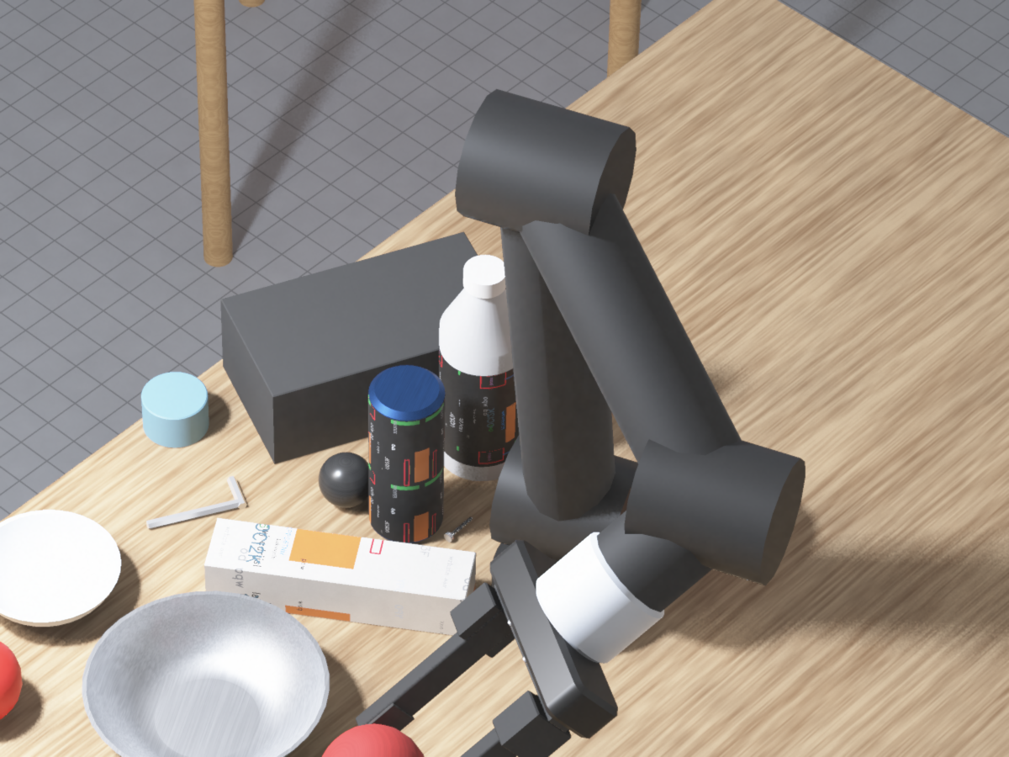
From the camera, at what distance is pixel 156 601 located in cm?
311.9

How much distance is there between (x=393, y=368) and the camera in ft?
10.333

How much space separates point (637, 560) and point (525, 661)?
9.8 cm

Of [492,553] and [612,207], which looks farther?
[492,553]

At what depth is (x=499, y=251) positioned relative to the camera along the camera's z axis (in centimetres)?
342.6

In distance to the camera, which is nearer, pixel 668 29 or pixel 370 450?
pixel 370 450

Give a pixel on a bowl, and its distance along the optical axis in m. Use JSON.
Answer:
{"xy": [205, 679], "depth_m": 3.120}

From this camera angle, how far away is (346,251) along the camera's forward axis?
4387 mm

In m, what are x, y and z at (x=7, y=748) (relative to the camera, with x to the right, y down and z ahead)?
(-0.337, 0.251, 3.079)

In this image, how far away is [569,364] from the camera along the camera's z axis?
9.568 feet

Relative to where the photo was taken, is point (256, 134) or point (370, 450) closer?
point (370, 450)

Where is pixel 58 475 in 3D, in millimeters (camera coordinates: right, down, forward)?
(-410, 89, 4173)

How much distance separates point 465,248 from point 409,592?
31.3 cm

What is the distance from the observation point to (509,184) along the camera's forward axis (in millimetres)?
2761

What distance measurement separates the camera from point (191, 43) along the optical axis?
15.069 ft

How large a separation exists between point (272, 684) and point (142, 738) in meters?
0.099

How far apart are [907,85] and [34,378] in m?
1.053

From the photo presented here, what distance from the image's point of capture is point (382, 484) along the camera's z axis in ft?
10.420
